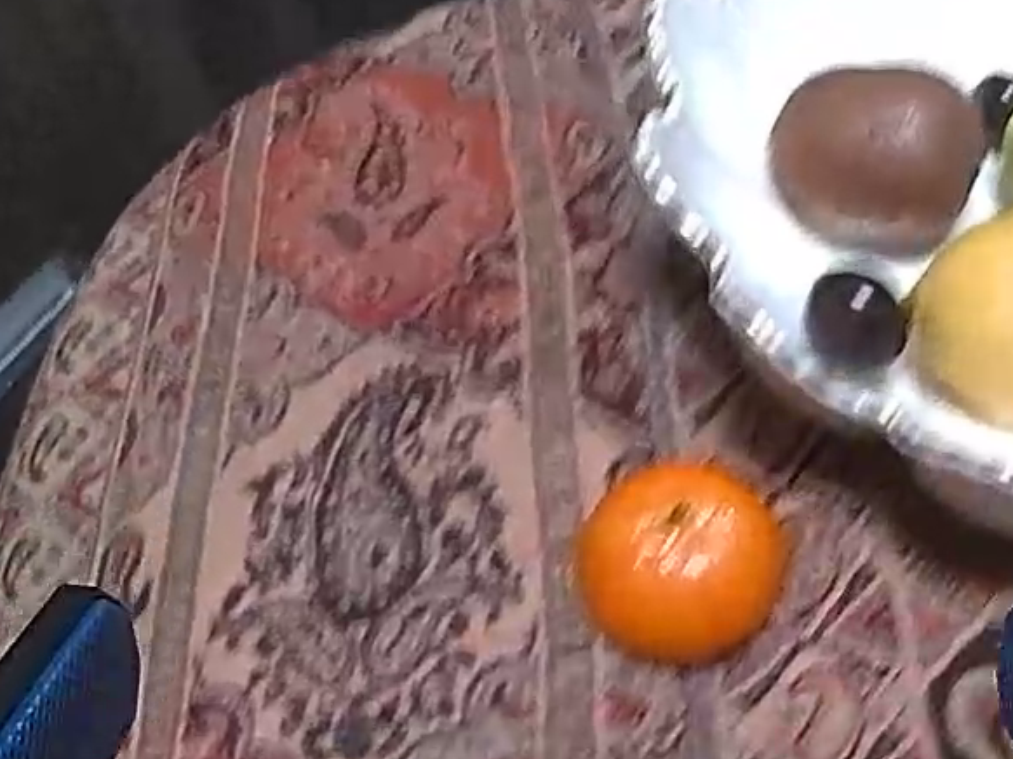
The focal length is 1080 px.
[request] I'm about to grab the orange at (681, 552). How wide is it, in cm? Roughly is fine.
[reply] Around 5 centimetres across.
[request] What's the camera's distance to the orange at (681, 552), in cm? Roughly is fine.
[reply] Looks like 23 centimetres.
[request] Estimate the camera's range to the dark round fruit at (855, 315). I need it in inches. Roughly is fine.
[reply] Roughly 10 inches.
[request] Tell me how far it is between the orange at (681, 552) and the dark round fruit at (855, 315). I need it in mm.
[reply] Straight line: 76 millimetres.
